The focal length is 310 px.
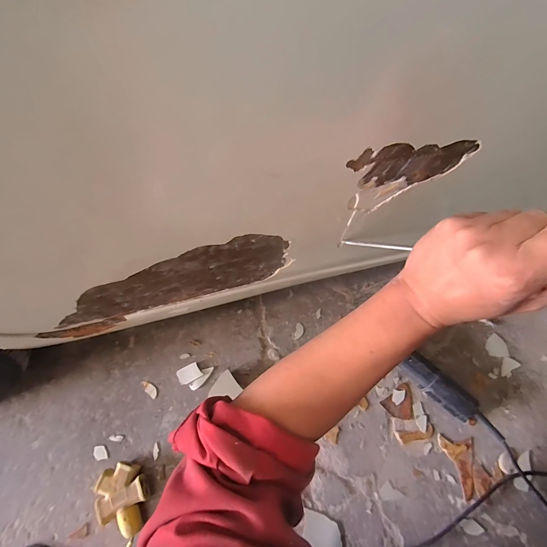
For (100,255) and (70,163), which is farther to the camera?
(100,255)

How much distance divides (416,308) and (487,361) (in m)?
0.582

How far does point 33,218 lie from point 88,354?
1.121 feet

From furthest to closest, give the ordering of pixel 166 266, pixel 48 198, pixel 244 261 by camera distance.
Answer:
1. pixel 48 198
2. pixel 244 261
3. pixel 166 266

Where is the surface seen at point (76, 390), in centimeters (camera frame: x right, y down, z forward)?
(-43.0, 25.6, 67.5)

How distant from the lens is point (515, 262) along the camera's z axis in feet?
0.627

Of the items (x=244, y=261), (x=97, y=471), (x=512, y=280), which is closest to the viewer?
(x=512, y=280)

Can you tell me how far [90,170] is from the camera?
58.1 cm

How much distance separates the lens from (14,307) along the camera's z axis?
44.9 cm

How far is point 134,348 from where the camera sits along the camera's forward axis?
2.310 ft

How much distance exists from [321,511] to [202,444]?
0.472 meters

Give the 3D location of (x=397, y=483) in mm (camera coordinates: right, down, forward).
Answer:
(232, 394, 581)

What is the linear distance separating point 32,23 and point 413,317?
661 mm

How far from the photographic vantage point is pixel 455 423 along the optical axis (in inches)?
25.07

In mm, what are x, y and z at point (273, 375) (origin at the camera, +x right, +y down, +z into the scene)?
(0, 88, 268)

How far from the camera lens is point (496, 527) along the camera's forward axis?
55.4 cm

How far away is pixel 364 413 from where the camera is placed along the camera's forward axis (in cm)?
63.5

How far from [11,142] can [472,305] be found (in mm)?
634

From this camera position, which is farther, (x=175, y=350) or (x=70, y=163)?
(x=175, y=350)

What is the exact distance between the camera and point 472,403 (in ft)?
1.962

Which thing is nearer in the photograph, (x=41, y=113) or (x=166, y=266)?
(x=166, y=266)

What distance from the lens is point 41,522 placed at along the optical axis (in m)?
0.564

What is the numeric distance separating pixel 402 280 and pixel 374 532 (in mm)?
543
